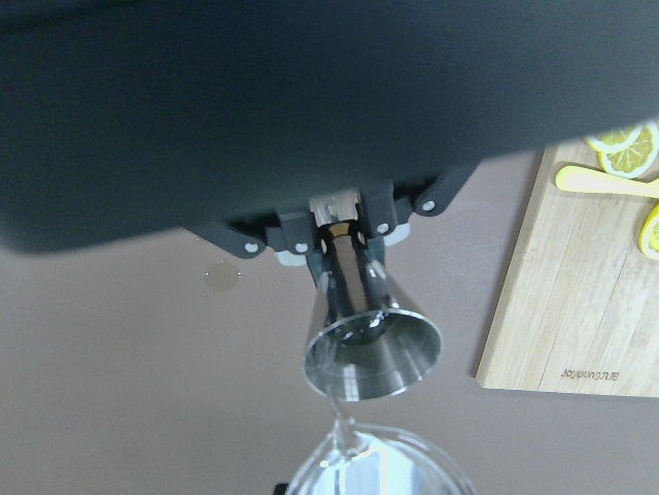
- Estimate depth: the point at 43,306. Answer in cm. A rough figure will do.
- 39 cm.
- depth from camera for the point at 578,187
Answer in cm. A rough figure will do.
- 42 cm.
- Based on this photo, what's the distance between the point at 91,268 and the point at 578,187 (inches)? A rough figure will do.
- 17 in.
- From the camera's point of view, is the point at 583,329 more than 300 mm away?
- Yes.
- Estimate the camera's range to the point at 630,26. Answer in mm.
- 62 mm.
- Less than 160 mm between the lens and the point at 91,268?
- No.
